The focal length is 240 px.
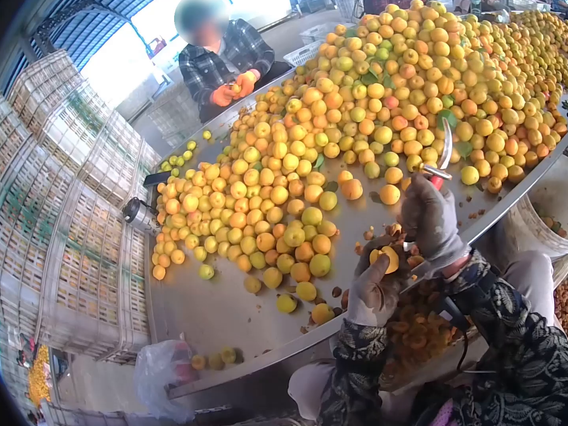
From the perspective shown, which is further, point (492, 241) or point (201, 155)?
point (201, 155)

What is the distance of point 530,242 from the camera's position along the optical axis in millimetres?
398

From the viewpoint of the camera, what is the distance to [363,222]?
1.879ft

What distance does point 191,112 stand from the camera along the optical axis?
5.020 feet

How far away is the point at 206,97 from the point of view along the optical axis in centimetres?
106.3

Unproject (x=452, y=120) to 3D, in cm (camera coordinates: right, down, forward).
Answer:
(41.0, -24.1, 47.3)

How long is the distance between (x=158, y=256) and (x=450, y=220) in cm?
83.8

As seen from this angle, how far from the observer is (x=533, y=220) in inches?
14.45

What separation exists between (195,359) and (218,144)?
2.931 feet

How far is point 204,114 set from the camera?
1.160 meters

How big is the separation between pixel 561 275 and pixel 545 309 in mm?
301

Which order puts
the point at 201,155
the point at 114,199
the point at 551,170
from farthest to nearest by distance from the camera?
1. the point at 201,155
2. the point at 114,199
3. the point at 551,170

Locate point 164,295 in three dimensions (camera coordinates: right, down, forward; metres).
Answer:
(-0.414, 0.265, 0.717)

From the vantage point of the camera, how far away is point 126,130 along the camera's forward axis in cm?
108.0

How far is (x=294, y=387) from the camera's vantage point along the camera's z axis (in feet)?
1.171

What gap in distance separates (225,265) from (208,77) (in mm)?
967

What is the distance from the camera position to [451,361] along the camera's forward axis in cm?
57.3

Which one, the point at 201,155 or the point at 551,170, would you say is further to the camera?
the point at 201,155

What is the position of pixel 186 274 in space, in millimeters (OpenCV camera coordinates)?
(-321, 190, 723)

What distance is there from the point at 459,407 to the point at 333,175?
0.605 m

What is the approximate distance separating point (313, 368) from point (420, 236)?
29.2 cm

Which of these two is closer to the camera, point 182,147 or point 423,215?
point 423,215

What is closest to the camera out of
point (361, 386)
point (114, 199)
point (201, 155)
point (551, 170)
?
point (361, 386)
